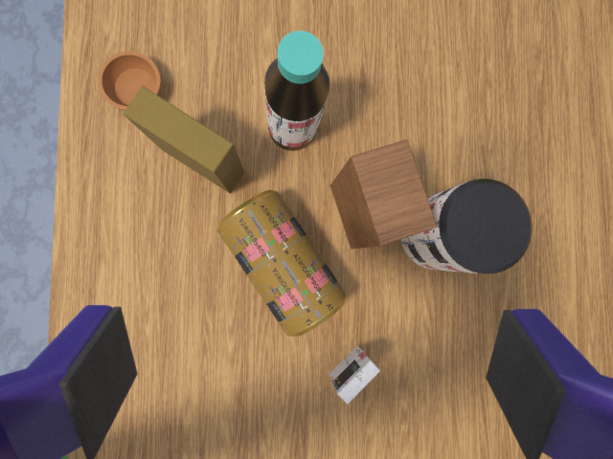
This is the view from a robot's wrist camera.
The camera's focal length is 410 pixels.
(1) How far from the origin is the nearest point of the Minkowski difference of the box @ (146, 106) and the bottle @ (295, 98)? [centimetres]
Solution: 4.3 centimetres
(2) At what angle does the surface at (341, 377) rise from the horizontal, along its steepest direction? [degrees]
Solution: 90°
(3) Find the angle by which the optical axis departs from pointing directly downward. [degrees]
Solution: 5°
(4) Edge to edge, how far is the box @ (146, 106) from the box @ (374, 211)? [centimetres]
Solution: 8.7 centimetres
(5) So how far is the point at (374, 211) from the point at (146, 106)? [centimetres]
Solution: 18.6 centimetres
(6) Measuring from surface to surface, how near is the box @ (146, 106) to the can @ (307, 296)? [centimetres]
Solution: 2.4 centimetres
